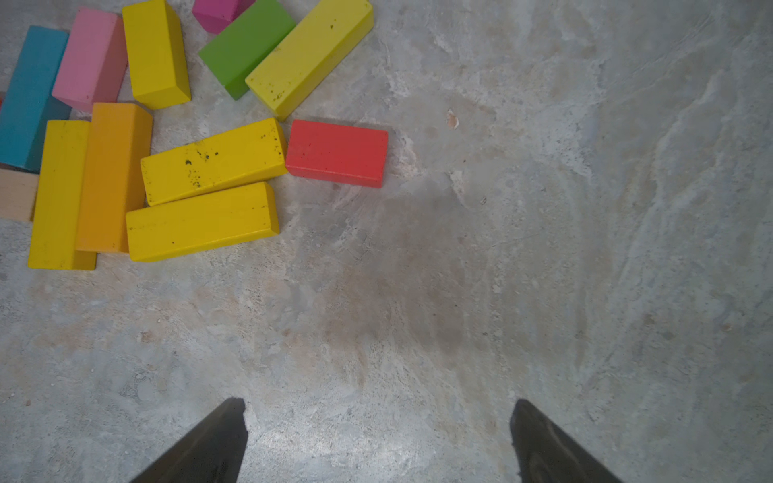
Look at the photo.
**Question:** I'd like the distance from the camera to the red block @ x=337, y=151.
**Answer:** It's 16.7 centimeters away.

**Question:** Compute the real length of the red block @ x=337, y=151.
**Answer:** Best guess, 6.1 centimeters.

